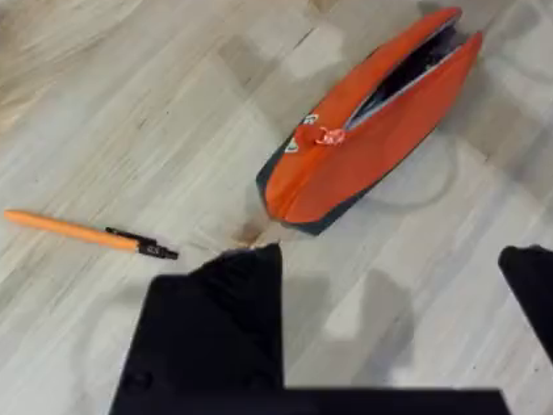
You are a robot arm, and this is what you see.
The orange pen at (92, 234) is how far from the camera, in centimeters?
About 39.8 centimeters.
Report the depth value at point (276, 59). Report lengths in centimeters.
It's roughly 45.8 centimeters from the lens.
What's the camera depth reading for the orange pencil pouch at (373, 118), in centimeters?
About 34.7 centimeters.
